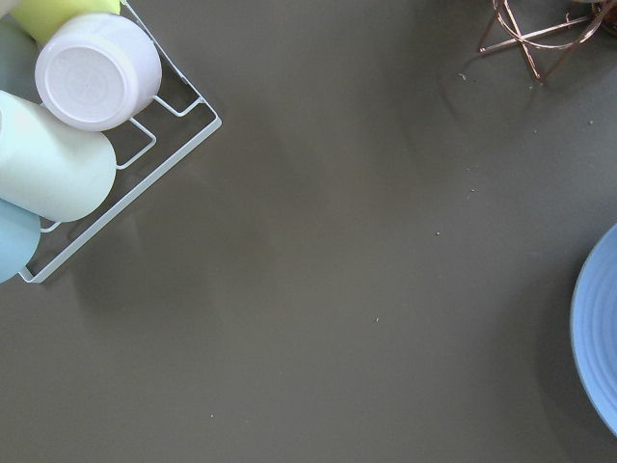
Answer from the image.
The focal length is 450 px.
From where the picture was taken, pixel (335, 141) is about 16.0 inches away.
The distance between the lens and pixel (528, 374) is 14.5 inches.
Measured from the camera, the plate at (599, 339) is 14.1 inches away.
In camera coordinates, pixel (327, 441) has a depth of 14.7 inches.
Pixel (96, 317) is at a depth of 15.8 inches.
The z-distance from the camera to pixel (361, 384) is 14.8 inches.
